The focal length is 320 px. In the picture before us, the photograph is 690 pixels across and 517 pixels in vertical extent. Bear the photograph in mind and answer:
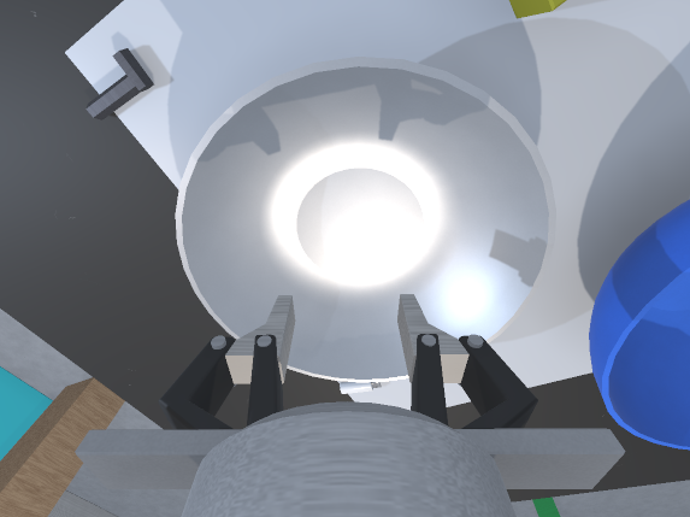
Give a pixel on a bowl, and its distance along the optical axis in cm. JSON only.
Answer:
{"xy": [365, 212], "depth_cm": 18.5}

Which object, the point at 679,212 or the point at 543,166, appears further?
the point at 679,212

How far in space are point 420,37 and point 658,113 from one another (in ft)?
0.403

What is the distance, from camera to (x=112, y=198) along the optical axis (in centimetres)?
19.0

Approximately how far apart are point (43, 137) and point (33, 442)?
1747mm

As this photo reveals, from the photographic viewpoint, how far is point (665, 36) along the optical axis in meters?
0.137

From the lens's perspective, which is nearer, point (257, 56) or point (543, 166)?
point (543, 166)

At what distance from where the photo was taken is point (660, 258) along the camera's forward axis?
137mm

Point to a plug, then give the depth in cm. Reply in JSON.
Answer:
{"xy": [358, 387], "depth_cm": 27.1}

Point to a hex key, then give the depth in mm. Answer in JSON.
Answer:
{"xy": [121, 87], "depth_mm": 149}

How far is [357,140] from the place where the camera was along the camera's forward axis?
15.9cm

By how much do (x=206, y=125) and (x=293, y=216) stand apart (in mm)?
66

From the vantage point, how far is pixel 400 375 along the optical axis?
0.665ft

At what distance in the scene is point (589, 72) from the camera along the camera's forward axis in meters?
0.146

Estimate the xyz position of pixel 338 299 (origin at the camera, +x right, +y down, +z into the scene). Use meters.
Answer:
(-0.005, 0.028, 0.217)

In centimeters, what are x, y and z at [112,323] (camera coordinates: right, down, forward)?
(-18.6, 5.2, 25.1)

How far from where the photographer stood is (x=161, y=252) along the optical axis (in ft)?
0.693

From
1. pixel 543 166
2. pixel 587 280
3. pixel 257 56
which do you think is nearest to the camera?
pixel 543 166

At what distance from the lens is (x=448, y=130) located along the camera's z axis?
141 millimetres

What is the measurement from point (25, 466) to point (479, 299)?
178.9 cm
